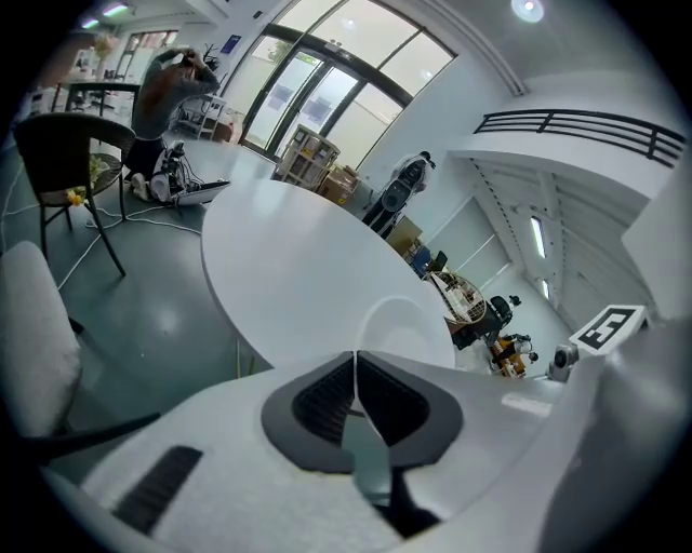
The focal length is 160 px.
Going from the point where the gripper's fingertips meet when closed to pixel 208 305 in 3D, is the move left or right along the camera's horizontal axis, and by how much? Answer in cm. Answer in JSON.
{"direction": "left", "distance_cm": 67.7}

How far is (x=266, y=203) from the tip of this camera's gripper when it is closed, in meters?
0.244

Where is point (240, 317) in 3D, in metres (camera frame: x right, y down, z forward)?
(-0.080, 0.033, 0.103)

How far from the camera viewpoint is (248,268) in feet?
0.448

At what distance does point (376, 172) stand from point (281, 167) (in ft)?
6.380

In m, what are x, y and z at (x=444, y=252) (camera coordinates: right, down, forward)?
(2.653, -0.560, 4.223)

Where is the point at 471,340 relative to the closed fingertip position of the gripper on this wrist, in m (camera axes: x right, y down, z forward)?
(1.638, 0.885, 1.715)

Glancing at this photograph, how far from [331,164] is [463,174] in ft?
10.002

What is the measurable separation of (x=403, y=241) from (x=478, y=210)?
7.618ft

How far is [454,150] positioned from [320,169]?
2780 mm

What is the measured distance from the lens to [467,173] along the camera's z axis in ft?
9.780

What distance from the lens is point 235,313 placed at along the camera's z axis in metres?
0.101

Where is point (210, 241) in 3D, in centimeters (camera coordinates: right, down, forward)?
(-12.8, -2.8, 12.1)

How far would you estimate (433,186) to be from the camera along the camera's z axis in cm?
319.7

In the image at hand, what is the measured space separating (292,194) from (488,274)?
6642mm

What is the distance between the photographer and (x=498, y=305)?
73.40 inches

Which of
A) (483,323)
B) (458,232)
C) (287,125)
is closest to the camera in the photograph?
(483,323)

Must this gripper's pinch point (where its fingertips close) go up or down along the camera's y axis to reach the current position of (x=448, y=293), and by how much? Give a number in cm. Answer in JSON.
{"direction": "down", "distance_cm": 18.1}

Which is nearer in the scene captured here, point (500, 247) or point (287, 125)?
point (287, 125)

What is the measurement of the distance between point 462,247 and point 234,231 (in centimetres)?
527.5

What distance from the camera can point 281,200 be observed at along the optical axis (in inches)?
10.49

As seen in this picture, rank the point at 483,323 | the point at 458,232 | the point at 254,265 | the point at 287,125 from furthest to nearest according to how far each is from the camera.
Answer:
the point at 458,232 > the point at 287,125 > the point at 483,323 > the point at 254,265

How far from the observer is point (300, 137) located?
1700 mm

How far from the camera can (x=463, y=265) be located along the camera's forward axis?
14.762 feet

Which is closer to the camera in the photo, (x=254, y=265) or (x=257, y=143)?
(x=254, y=265)

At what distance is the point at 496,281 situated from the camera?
4685mm

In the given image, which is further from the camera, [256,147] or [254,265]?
[256,147]
